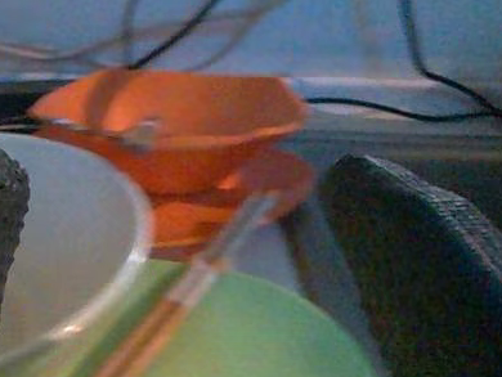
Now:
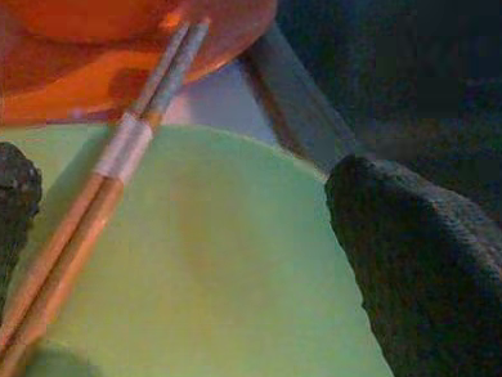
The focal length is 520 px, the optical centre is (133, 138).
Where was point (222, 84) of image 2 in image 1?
[262, 241]
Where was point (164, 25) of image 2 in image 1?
[221, 187]
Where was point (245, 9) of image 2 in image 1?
[289, 182]
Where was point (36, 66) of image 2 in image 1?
hidden
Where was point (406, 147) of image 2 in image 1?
hidden
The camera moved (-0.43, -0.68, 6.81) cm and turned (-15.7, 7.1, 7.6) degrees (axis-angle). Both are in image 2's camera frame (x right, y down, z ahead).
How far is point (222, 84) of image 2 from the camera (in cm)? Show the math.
Match in image 1: (262, 241)
Lens distortion: small
With the camera's turn undone = (262, 241) rotated by (15.7, -7.1, -7.6) degrees = (197, 84)
Shift in x = 197 - 222 = -25 px
Pixels from centre = 197 - 133 = 64 px
Depth = (focal length * move right - pixels from centre * move ahead) / shift = (520 * (-0.43) - 64 * 6.81) / (-25) = (-223.6 - 435.84) / (-25) = -659.44 / (-25) = 26.4 cm
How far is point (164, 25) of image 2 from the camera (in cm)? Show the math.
Match in image 1: (221, 187)
Lens distortion: small
With the camera's turn undone = (221, 187) rotated by (15.7, -7.1, -7.6) degrees = (152, 36)
Shift in x = 152 - 164 = -12 px
Pixels from centre = 152 - 133 = 19 px
Depth = (focal length * move right - pixels from centre * move ahead) / shift = (520 * (-0.43) - 19 * 6.81) / (-12) = (-223.6 - 129.39) / (-12) = -352.99 / (-12) = 29.4 cm
